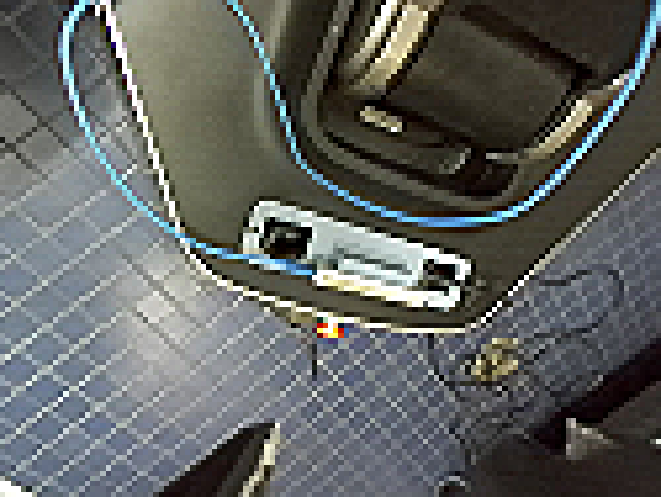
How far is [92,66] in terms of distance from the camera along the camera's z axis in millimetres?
608

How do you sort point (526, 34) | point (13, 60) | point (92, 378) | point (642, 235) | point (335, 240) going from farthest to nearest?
1. point (642, 235)
2. point (92, 378)
3. point (13, 60)
4. point (335, 240)
5. point (526, 34)

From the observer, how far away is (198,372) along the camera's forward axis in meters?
0.81

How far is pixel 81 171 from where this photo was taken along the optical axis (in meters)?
0.65

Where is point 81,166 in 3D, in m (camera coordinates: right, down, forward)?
(-0.331, -0.109, 0.643)

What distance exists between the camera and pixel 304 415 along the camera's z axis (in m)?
0.92

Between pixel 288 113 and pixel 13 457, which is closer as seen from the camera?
pixel 288 113

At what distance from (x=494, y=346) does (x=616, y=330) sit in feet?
1.18

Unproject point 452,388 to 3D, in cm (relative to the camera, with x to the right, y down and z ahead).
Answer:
(26.4, 30.5, 101.5)

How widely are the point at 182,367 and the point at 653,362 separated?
1.18 m

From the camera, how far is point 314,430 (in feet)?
3.08

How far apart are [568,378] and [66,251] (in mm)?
1108

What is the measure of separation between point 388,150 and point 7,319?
591 millimetres

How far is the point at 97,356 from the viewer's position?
0.74 m

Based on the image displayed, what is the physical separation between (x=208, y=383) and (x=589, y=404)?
3.208 ft

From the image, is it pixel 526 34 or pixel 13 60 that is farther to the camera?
pixel 13 60

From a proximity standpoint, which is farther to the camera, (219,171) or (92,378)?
(92,378)

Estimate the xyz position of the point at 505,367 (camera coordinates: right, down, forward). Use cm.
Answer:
(39.4, 26.9, 105.3)

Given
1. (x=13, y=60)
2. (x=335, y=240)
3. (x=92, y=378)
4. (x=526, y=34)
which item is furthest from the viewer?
(x=92, y=378)

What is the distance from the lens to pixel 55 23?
58.1cm

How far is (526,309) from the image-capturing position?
1.01m

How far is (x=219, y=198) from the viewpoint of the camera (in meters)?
0.37

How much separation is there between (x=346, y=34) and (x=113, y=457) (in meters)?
0.79
